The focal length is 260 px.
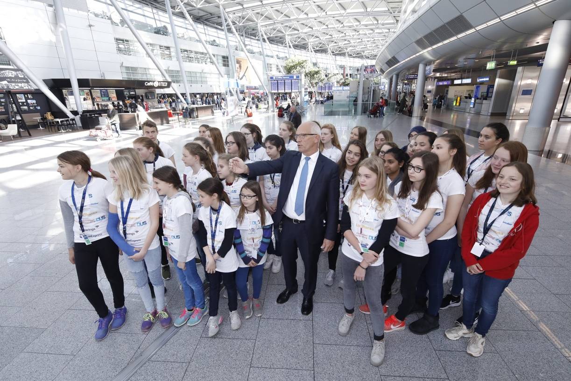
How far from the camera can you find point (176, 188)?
2498 millimetres

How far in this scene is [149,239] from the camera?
8.12ft

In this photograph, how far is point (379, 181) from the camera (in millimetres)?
2082

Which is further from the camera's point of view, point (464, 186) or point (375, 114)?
point (375, 114)

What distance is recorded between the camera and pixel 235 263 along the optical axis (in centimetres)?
260

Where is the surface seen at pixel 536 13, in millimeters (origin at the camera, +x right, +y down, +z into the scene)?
(8501, -6008, 8773)

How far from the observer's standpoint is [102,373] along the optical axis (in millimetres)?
2246

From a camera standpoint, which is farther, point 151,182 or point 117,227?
point 151,182

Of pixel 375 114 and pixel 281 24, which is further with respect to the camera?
pixel 281 24

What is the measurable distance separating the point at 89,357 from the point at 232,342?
130 centimetres

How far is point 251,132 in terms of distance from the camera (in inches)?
163

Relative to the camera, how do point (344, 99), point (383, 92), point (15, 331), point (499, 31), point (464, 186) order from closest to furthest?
point (464, 186)
point (15, 331)
point (499, 31)
point (344, 99)
point (383, 92)

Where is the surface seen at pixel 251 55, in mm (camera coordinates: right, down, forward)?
(-6053, -24339, 46594)

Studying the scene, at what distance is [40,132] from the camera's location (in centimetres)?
1705

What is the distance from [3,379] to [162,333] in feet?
4.07

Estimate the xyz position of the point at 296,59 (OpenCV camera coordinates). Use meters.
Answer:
(1.79, -21.89, 43.25)

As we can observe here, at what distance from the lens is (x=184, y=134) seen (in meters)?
15.7

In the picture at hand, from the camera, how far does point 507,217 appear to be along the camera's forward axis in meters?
2.03

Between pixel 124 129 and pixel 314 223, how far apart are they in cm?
1989

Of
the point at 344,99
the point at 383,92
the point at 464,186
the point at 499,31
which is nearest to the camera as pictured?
the point at 464,186

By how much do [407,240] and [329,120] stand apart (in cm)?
1935

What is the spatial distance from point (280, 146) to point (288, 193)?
3.84 feet

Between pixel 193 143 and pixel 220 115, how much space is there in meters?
25.9
